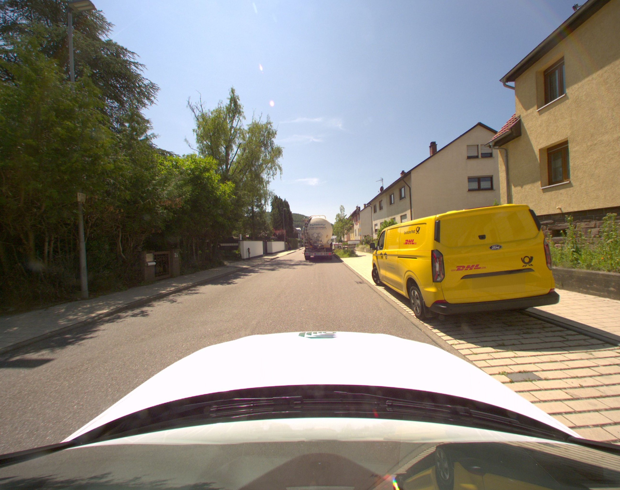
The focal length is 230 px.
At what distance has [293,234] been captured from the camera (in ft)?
206

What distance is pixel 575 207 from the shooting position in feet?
24.5

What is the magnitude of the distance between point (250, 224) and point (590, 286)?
30173mm

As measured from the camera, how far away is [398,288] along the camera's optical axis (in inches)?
223

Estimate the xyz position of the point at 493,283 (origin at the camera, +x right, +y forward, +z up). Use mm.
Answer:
(2765, 3589, -608)

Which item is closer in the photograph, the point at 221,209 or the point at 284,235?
the point at 221,209

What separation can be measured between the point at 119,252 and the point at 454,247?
10.3m

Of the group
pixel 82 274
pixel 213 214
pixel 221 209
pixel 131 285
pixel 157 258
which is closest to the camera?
pixel 82 274

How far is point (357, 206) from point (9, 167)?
194ft

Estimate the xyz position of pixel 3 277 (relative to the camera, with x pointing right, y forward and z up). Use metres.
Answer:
(-7.95, 5.94, -0.85)

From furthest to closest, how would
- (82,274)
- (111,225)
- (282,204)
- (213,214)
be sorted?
(282,204), (213,214), (111,225), (82,274)

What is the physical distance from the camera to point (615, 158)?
252 inches

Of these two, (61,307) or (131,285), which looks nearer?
(61,307)

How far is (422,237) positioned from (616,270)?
421 centimetres

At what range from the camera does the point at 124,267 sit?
8.35 meters

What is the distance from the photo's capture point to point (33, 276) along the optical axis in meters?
5.84

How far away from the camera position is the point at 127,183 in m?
7.08

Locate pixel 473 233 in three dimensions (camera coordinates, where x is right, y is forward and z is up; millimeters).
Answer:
(2544, 3712, 160)

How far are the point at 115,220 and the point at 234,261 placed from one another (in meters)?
12.3

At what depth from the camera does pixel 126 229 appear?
7740 mm

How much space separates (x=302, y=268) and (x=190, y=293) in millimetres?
7298

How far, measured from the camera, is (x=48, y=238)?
634 centimetres

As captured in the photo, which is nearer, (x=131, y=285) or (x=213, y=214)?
(x=131, y=285)
